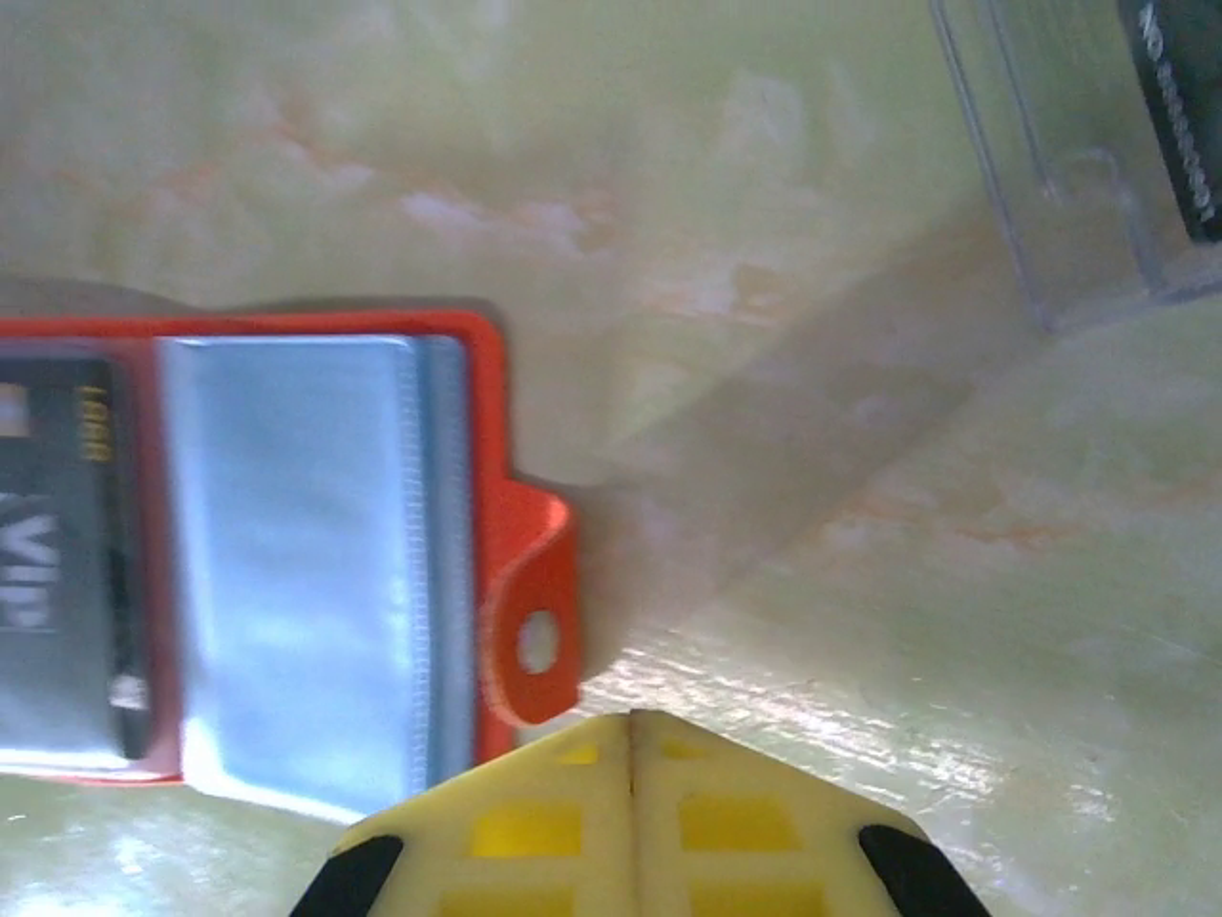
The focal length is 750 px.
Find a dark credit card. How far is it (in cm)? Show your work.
Position in the image: (73, 673)
Edges: (74, 354), (74, 765)
Apparent size = 765 − 354 = 411 px
Physical size ≈ 9.0 cm
Depth = focal length × physical size ÷ apparent size = 750 × 9.0 ÷ 411 = 16.4 cm
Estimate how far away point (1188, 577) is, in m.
0.104
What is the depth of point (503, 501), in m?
0.136
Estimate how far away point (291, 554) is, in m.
0.144
